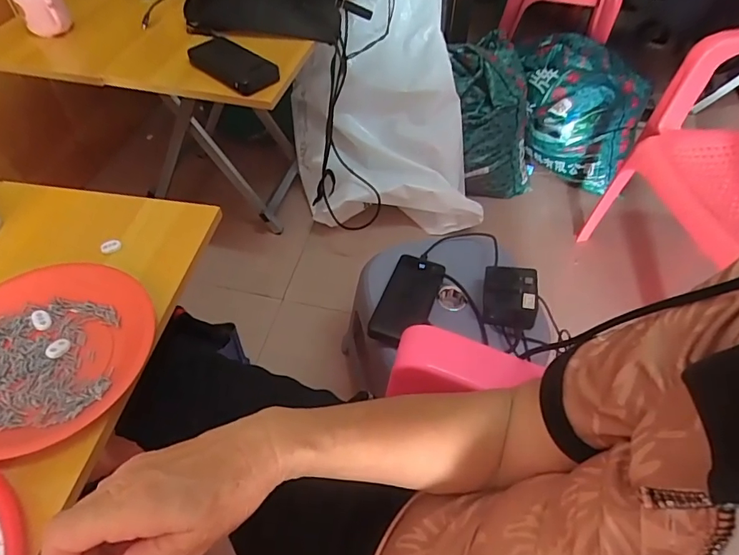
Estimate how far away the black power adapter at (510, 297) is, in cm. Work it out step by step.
Endpoints: (510, 266), (510, 328)
Actual size: about 9.2 cm
Apparent size = 328 - 266 = 62 px
Focal length: about 480 px
Distance = focal length * actual size / apparent size = 480 * 9.2 / 62 = 71.2 cm
